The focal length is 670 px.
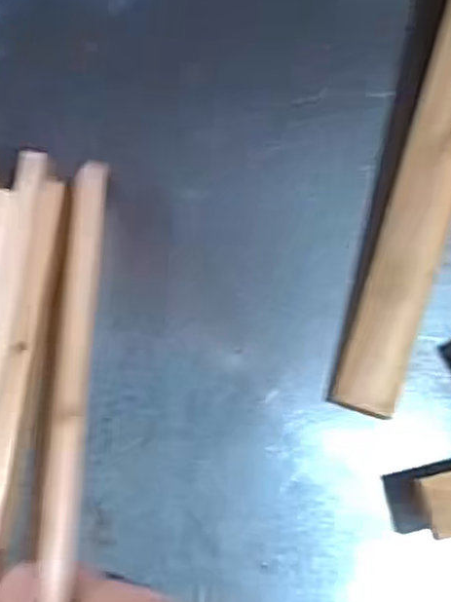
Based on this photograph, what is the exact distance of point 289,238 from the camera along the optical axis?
0.63 meters

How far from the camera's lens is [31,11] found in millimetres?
707

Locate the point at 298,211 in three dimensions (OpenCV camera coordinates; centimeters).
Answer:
(6.5, -7.8, 63.8)

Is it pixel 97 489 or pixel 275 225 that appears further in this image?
pixel 275 225

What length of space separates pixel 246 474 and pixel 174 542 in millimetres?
83

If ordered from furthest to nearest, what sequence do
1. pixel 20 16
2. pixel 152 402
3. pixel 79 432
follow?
pixel 20 16 > pixel 152 402 > pixel 79 432

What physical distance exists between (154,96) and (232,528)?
0.40m

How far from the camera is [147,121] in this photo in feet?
2.14

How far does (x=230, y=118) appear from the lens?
650 mm

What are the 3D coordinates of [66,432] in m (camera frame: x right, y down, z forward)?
(-0.124, 0.102, 0.510)

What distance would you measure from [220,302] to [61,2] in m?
0.34

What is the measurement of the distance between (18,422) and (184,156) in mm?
289

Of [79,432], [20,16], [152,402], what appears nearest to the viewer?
[79,432]

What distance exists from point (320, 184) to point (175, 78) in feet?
0.55

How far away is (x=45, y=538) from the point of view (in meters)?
0.48

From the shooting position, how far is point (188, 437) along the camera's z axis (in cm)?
57.2

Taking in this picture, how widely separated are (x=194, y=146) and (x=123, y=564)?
1.247 feet

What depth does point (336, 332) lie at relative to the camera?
609mm

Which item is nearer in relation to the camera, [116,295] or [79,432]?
[79,432]

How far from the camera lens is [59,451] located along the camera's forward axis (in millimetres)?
506

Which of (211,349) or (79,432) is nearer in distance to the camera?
(79,432)

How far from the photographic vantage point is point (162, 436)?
56.9 cm

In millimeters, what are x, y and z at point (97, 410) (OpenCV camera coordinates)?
(-111, 96, 573)
